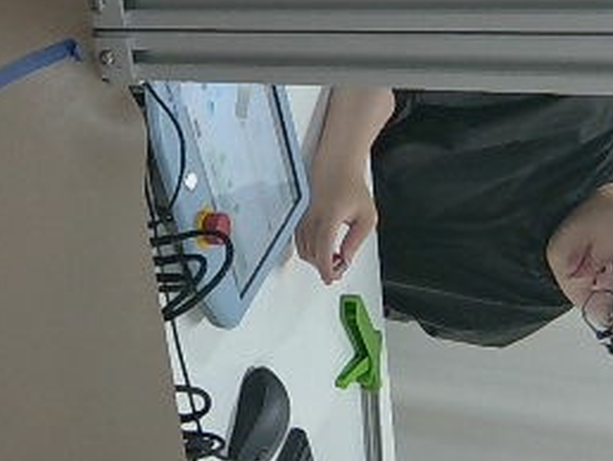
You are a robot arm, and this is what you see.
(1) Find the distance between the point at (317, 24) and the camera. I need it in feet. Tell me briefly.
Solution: It's roughly 1.9 ft from the lens.
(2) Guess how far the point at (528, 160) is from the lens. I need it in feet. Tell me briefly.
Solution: About 4.8 ft from the camera.
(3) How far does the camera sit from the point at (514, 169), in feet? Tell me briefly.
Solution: Maybe 4.8 ft.
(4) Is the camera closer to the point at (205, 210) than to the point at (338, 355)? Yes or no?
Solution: Yes.
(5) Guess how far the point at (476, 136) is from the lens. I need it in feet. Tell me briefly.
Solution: Its depth is about 4.7 ft.
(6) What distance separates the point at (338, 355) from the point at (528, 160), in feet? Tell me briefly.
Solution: roughly 1.2 ft
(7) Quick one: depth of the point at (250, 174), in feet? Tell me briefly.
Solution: The depth is 3.4 ft.
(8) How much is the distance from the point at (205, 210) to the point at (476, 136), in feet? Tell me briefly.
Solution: It comes to 2.0 ft.
